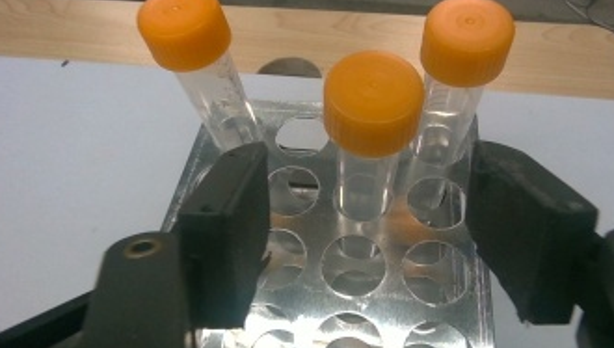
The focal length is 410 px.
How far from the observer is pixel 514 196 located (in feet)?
0.253

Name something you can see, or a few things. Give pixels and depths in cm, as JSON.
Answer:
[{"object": "metal rack", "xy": [356, 324], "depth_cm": 10.9}]

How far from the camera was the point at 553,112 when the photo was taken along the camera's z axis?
0.762ft

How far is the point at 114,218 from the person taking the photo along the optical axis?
0.725 ft

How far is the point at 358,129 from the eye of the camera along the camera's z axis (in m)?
0.079

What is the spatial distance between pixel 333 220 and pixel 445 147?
0.133 ft

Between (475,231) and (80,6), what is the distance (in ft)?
1.314

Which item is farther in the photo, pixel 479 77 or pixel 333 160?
pixel 333 160

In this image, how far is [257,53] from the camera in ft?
1.037

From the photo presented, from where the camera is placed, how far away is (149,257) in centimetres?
6.9

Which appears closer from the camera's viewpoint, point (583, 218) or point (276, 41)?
point (583, 218)

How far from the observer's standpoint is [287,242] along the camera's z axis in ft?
0.403

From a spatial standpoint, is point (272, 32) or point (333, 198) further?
point (272, 32)

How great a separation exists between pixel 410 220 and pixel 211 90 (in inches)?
2.76

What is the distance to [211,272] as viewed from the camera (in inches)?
2.95

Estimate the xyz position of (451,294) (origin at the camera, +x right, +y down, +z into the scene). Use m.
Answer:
(0.041, 0.034, 0.110)

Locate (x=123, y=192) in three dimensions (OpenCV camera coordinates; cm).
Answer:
(-10.0, 1.0, 23.0)

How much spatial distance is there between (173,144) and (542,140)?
8.47 inches
